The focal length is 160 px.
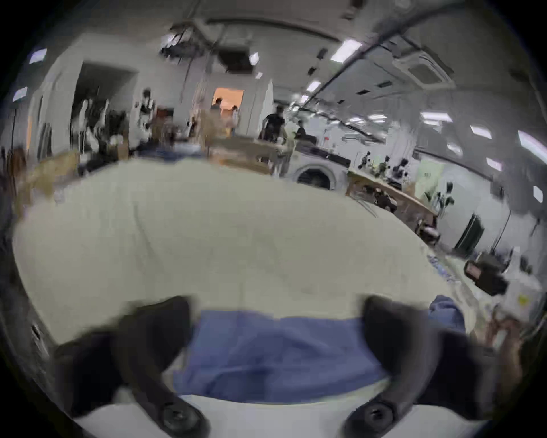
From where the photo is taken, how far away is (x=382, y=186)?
4.836ft

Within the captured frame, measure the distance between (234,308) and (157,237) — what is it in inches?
8.29

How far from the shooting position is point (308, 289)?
28.8cm

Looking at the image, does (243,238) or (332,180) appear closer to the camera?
(243,238)

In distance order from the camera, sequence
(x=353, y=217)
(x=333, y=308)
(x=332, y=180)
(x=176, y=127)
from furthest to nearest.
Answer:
(x=176, y=127)
(x=332, y=180)
(x=353, y=217)
(x=333, y=308)

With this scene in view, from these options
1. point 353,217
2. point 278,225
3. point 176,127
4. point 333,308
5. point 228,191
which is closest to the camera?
point 333,308

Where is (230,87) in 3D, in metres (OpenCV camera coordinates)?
(-1.609, -4.907, 4.580)

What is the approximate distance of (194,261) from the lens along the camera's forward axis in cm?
26.3

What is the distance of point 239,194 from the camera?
0.584 metres

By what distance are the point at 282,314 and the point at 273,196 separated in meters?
0.503

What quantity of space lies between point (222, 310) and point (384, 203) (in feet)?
15.298

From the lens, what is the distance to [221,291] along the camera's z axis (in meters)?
0.232

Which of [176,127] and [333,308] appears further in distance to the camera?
[176,127]

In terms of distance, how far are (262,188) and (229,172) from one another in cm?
22.6

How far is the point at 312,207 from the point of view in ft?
2.268

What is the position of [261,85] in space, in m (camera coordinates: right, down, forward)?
(-0.466, -4.971, 4.649)

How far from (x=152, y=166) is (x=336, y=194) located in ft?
3.743

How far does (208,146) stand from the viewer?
1543 mm

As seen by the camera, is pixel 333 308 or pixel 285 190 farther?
pixel 285 190

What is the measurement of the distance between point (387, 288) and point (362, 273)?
9.0 centimetres

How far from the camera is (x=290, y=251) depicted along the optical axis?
377 mm

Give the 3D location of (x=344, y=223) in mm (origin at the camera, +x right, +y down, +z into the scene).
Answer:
(297, 17, 643)

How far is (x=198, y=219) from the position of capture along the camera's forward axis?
37.4 centimetres
